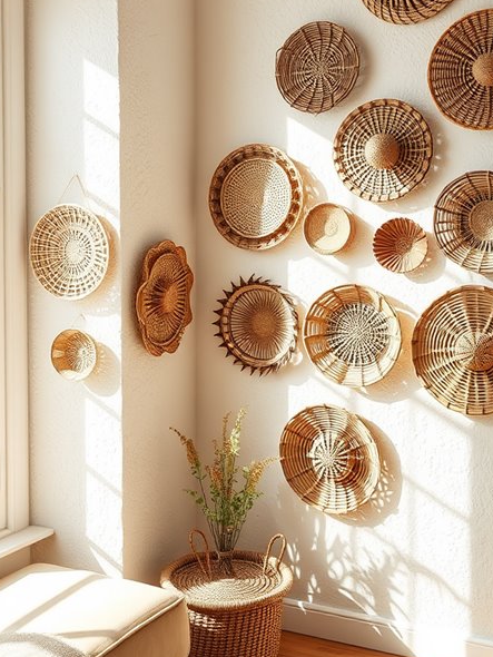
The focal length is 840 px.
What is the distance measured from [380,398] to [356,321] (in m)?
0.27

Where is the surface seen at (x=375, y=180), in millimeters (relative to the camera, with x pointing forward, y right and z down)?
(2781, 429, -490)

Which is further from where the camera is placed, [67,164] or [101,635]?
[67,164]

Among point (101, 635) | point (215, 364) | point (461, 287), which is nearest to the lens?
point (101, 635)

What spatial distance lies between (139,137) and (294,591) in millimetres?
1709

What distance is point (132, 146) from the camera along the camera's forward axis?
273 cm

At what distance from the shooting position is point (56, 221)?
2.74 meters

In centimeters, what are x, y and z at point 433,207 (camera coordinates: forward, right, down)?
(273, 61, -39)

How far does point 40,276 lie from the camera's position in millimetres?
2762

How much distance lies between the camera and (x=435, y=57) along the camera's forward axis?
8.63ft

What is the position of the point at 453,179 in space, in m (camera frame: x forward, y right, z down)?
(2.69, 0.67, -0.48)

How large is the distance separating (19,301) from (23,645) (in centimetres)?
116

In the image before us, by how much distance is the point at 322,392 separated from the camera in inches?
118

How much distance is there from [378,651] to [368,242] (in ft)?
4.63

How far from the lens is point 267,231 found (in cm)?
298

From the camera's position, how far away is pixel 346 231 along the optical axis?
9.30ft

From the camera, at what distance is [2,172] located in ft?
8.94

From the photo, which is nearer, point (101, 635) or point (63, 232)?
point (101, 635)

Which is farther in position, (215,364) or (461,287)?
(215,364)

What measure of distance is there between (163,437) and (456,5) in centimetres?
174

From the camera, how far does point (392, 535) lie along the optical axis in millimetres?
2903

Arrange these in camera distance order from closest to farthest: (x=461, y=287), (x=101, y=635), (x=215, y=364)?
1. (x=101, y=635)
2. (x=461, y=287)
3. (x=215, y=364)

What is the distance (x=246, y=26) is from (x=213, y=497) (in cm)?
168
